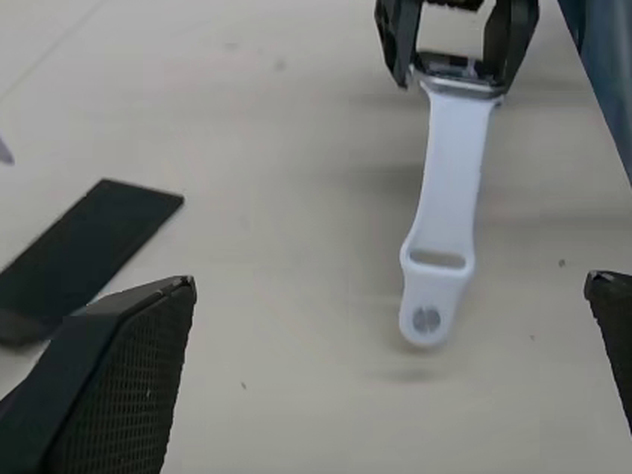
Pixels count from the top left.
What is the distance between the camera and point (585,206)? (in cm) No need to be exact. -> 29 centimeters
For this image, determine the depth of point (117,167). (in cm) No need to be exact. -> 36 centimeters
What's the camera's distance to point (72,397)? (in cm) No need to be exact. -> 6 centimeters
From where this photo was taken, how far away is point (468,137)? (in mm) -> 227 millimeters
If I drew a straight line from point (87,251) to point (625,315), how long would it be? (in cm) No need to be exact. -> 26 centimeters
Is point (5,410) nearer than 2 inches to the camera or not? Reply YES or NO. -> NO
